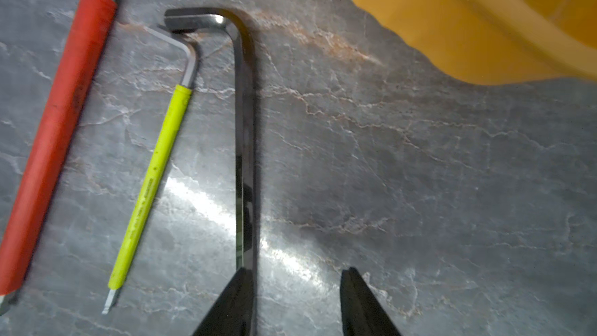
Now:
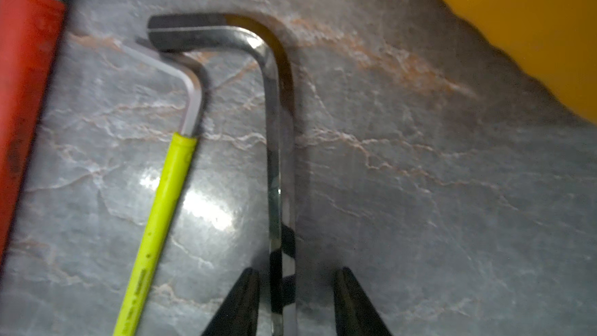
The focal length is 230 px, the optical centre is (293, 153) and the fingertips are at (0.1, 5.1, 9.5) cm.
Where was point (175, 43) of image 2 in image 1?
[180, 25]
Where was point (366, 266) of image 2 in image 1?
[307, 188]
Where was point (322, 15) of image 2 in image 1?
[275, 10]
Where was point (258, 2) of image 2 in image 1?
[235, 2]
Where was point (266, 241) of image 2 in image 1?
[234, 163]
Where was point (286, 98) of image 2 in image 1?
[247, 58]
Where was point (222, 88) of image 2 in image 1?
[209, 57]
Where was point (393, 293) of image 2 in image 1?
[327, 211]
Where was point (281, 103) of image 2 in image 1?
[244, 62]
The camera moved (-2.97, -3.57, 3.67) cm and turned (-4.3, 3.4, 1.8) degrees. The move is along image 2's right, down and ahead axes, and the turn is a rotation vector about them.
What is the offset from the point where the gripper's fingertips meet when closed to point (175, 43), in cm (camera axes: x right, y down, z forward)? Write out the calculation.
Match in image 1: (180, 25)
Lens distortion: small, but non-square pixels can throw off triangulation
Estimated depth ≈ 7.6 cm
Right of the camera ≈ -3.9 cm
Down from the camera ≈ -3.4 cm
From the fingertips = (right, down, depth) - fingertips = (-3.9, -3.4, 7.6) - (0.1, 5.1, 9.5) = (-4.0, -8.5, -1.9) cm
Is that point where the fingertips would close? no
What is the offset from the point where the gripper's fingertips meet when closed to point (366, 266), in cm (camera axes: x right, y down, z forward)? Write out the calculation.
Match in image 1: (307, 188)
Lens distortion: small
Corrected for the turn = (307, 188) rotated by (4.3, -3.4, -1.8) degrees = (294, 170)
Parallax in y = 170 - 266 = -96 px
Pixels from centre = 170 - 153 = 17 px
Depth = (focal length * move down - pixels from centre * move ahead) / parallax = (230 * (-3.57) - 17 * 3.67) / (-96) = (-821.1 - 62.39) / (-96) = -883.49 / (-96) = 9.2 cm
Right of the camera ≈ 3.0 cm
Down from the camera ≈ 4.2 cm
From the fingertips = (right, down, depth) - fingertips = (3.0, 4.2, 9.2) - (0.1, 5.1, 9.5) = (2.9, -0.9, -0.3) cm
Is that point where the fingertips would close? maybe
